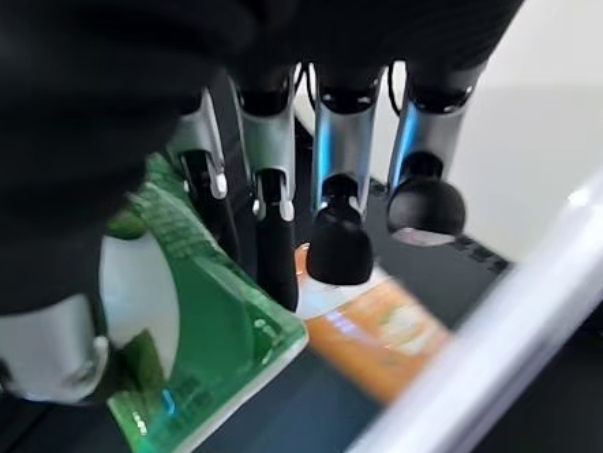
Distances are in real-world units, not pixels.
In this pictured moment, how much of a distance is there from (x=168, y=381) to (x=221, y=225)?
0.211 ft

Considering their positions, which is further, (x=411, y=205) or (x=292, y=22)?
(x=411, y=205)

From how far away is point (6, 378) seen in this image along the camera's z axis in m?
0.083

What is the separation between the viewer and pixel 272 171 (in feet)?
0.461

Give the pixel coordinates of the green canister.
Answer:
[195, 330]

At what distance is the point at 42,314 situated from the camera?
7.6cm

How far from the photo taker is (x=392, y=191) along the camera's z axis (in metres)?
0.128

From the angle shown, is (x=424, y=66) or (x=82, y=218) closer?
(x=82, y=218)

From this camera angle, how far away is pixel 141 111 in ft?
0.203

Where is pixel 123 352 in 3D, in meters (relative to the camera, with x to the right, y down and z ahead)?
(-0.044, 0.031, 0.103)

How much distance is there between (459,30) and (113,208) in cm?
6.3

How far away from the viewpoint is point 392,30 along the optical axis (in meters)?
0.075

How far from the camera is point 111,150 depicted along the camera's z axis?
63 millimetres

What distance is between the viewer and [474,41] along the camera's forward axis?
7.9 cm

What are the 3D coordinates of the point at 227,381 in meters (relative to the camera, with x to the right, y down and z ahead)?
(-0.019, 0.039, 0.106)

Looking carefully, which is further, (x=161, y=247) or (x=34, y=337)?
(x=161, y=247)

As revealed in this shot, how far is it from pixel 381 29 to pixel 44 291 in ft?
0.232
